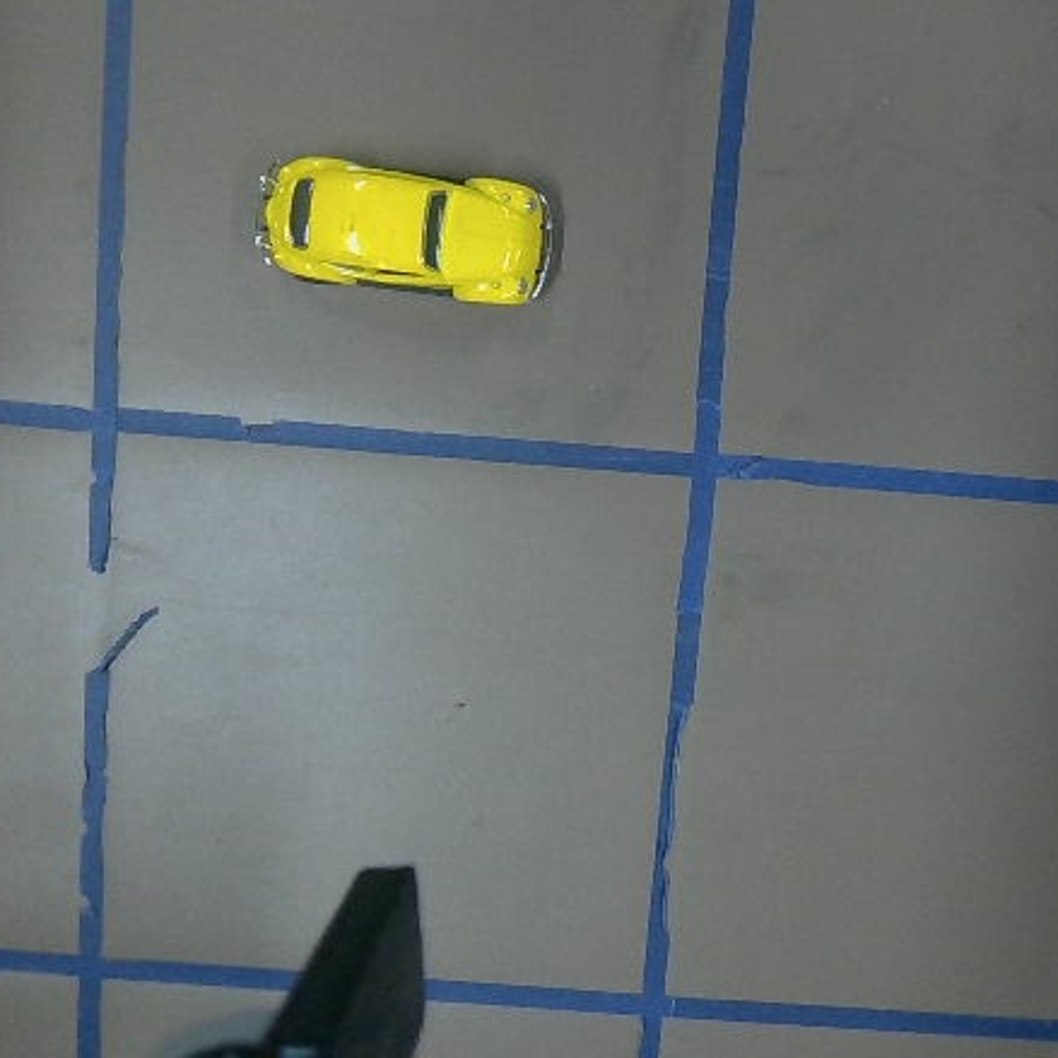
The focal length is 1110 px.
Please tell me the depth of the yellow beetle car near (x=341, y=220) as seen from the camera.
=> 42.0cm
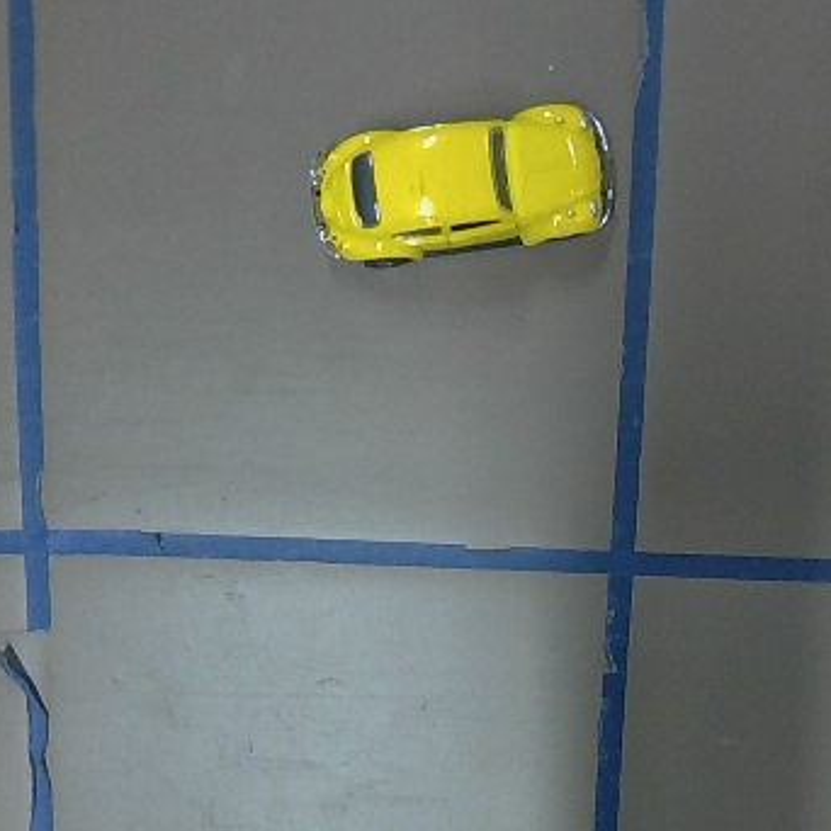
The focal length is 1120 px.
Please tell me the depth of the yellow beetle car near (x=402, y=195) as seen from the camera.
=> 41.1cm
